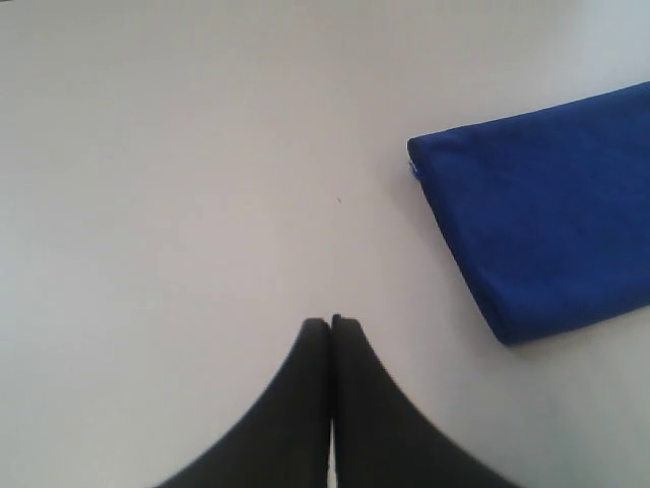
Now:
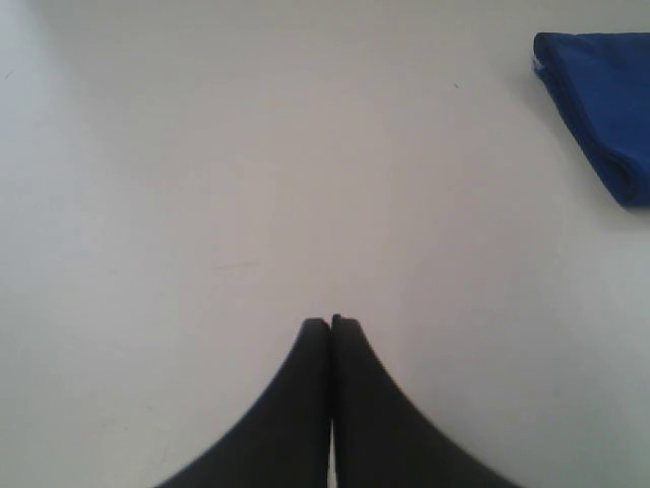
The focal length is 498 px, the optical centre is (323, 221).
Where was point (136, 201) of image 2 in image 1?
[31, 433]
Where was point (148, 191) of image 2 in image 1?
[42, 415]
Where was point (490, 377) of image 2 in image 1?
out of view
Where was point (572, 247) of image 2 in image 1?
[459, 403]
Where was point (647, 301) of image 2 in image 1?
[525, 456]
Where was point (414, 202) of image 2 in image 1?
hidden
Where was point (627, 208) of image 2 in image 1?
[504, 345]
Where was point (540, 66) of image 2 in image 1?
[417, 170]
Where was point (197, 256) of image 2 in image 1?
out of view
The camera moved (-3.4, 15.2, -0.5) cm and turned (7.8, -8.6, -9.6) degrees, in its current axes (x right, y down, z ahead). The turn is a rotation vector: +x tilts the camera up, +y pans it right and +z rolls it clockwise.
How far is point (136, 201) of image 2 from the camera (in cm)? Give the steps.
Match in image 1: (31, 433)
Lens distortion: small
Corrected for the turn = (31, 433) rotated by (-7.8, 8.6, 9.6) degrees = (75, 451)
Disparity in y = 451 - 201 = 250 px
Pixels from centre = 451 - 221 = 230 px
Depth = (focal length × move down - pixels from centre × move ahead) / disparity = (498 × 15.2 - 230 × (-0.5)) / 250 = (7569.6 - (-115)) / 250 = 7684.6 / 250 = 30.7 cm
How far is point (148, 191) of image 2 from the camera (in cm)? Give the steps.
Match in image 1: (42, 415)
Lens distortion: small
Corrected for the turn = (42, 415) rotated by (-7.8, 8.6, 9.6) degrees = (88, 435)
Disparity in y = 435 - 191 = 244 px
Pixels from centre = 435 - 221 = 214 px
Depth = (focal length × move down - pixels from centre × move ahead) / disparity = (498 × 15.2 - 214 × (-0.5)) / 244 = (7569.6 - (-107)) / 244 = 7676.6 / 244 = 31.5 cm
